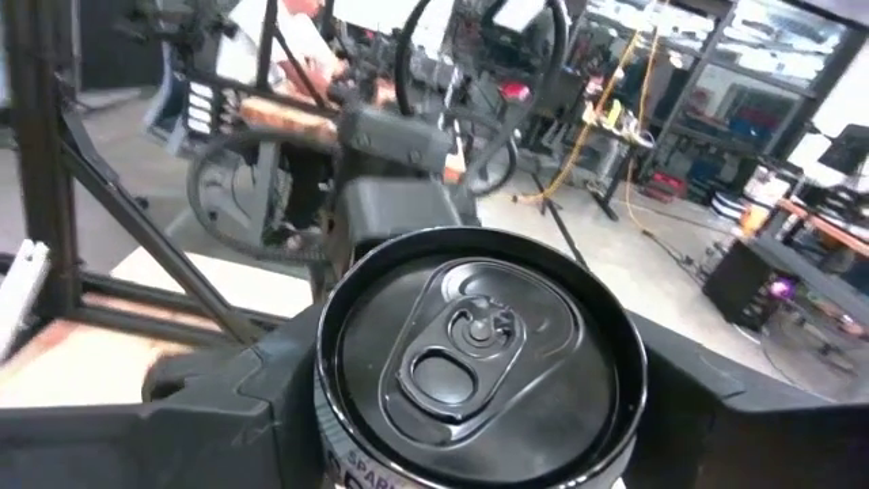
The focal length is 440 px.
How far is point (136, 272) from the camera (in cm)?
63.4
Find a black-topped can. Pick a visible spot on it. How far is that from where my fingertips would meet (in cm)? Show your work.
Where the fingertips would meet: pixel (474, 317), depth ≈ 10.9 cm
Black-topped can: pixel (481, 355), depth ≈ 7.6 cm
Ahead = object depth − fingertip depth = 7.6 − 10.9 = -3.3 cm
Right of the fingertips ≈ -0.2 cm
Down from the fingertips ≈ 0.1 cm
Distance = √(ahead² + right² + down²) = √((-3.3)² + (-0.2)² + 0.1²) = 3.3 cm
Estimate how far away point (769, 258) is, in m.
3.012
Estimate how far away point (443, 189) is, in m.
0.184
